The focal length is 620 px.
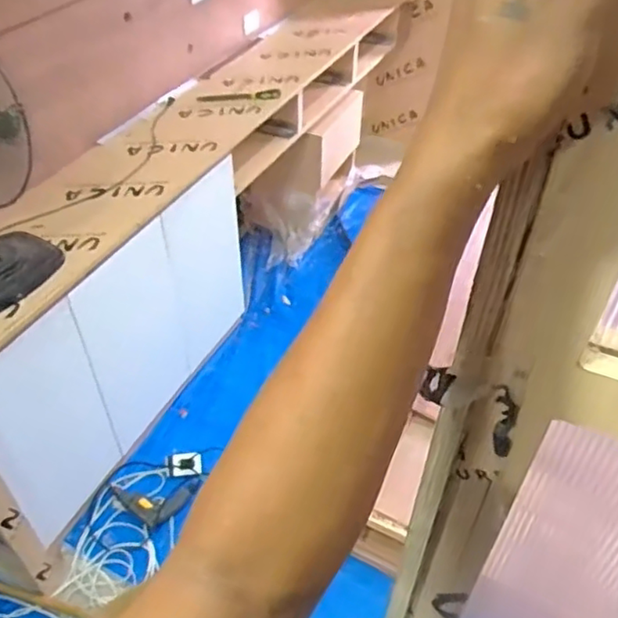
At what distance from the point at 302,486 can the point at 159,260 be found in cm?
172.9

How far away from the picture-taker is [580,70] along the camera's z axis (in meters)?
0.258

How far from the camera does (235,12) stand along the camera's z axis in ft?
8.216

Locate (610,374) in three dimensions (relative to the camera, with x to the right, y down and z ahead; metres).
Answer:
(0.186, 0.041, 0.402)

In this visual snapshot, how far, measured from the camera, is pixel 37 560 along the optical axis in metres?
1.650

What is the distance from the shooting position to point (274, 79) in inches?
95.86

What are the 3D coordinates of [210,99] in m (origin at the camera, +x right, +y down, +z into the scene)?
(-0.370, -0.783, 2.295)

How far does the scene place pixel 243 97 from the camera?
90.45 inches

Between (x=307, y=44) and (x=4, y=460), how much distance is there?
6.895 feet

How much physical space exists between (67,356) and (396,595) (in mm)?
1269

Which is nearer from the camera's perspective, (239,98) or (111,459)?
(111,459)

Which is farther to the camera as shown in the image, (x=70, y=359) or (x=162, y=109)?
(x=162, y=109)

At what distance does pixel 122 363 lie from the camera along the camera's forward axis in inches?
76.14

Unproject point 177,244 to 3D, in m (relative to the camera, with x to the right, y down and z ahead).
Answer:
(-0.437, -0.213, 2.013)

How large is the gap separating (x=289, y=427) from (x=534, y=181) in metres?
0.180

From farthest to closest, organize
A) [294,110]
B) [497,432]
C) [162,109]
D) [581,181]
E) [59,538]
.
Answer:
[294,110], [162,109], [59,538], [497,432], [581,181]

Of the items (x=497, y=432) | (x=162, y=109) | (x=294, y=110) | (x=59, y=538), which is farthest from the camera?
(x=294, y=110)

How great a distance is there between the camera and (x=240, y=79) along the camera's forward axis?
2431mm

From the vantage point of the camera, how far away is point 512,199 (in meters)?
0.339

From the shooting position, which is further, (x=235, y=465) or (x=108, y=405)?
(x=108, y=405)

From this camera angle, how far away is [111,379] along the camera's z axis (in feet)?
6.241

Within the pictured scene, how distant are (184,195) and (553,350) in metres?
1.686

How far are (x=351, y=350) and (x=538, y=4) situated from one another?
16.0 cm
